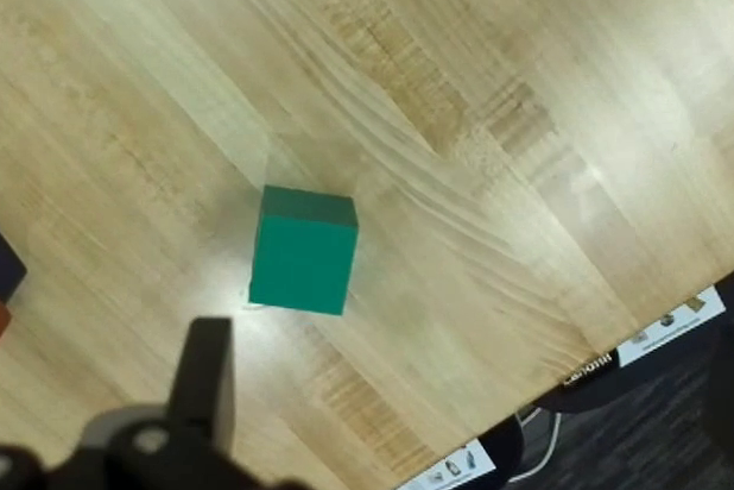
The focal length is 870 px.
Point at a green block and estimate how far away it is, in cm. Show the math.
Position in the image: (309, 224)
Endpoints: (296, 308), (313, 192)
Size in the image = sqrt((313 - 296)^2 + (308 - 192)^2) = 117 px
Real size: about 5.6 cm
Depth = focal length * real size / size in the image = 870 * 5.6 / 117 = 41.6 cm
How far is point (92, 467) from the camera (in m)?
0.114
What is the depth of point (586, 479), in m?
1.627
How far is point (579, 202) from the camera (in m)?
0.428
